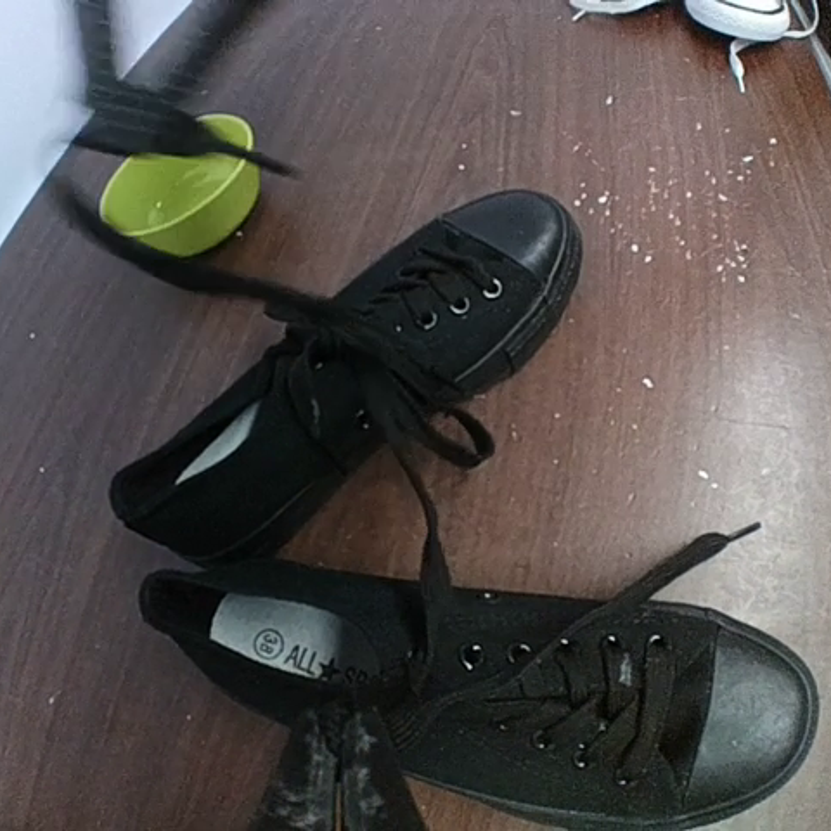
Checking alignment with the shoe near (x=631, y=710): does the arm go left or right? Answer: Right.
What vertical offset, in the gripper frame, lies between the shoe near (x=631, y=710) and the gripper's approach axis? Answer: Down by 5.9 cm.
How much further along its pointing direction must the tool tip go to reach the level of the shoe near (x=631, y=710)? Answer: 4.4 cm.
